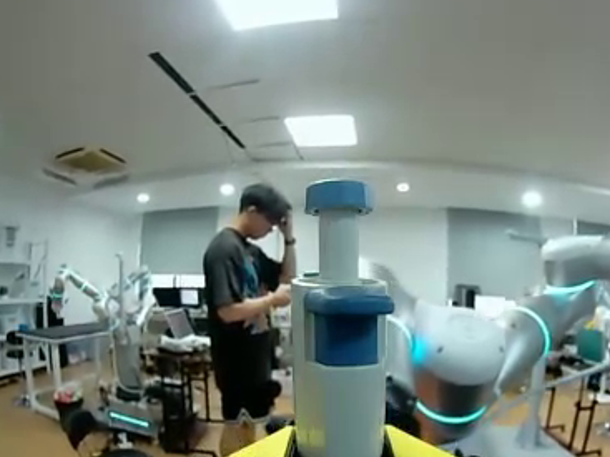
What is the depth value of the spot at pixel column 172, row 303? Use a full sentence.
Relative to the camera, the spot at pixel column 172, row 303 sits at a depth of 553.5 centimeters.
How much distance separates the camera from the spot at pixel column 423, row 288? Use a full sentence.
Relative to the camera, the spot at pixel column 423, row 288 sits at a depth of 507.7 centimeters.
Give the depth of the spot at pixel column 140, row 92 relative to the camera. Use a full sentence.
The estimated depth of the spot at pixel column 140, row 92 from the camera is 237.0 centimeters.
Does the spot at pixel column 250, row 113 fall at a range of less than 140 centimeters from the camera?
No
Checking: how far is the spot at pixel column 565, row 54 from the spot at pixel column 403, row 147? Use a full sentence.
Taking depth into account, the spot at pixel column 565, row 54 and the spot at pixel column 403, row 147 are 205.0 centimeters apart.
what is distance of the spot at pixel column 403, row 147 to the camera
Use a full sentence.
The spot at pixel column 403, row 147 is at a depth of 349.5 centimeters.
